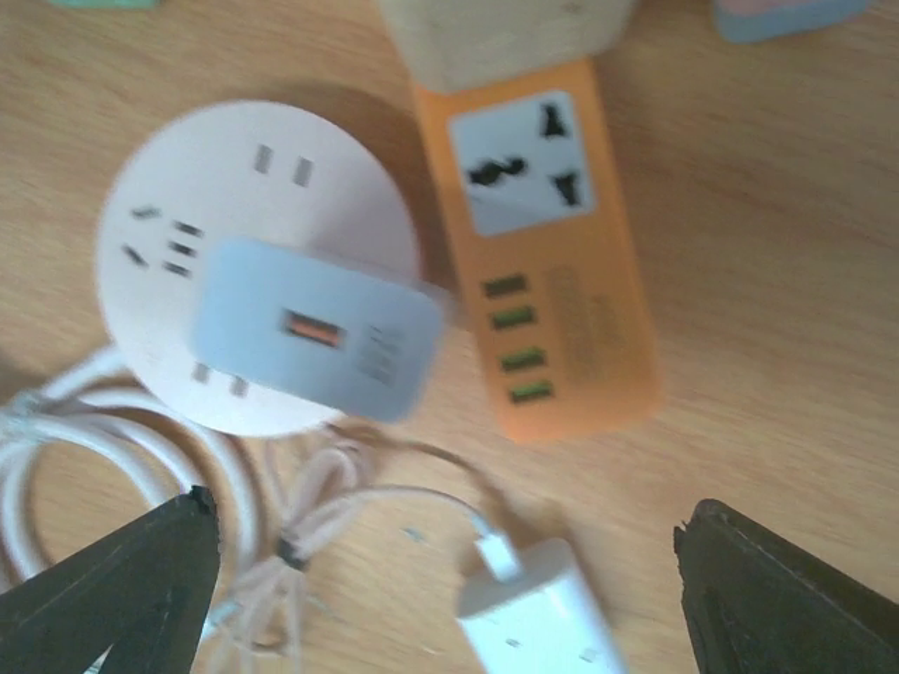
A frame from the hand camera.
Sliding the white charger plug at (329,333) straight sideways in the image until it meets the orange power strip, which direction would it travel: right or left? Right.
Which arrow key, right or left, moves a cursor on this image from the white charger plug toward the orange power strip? Right.
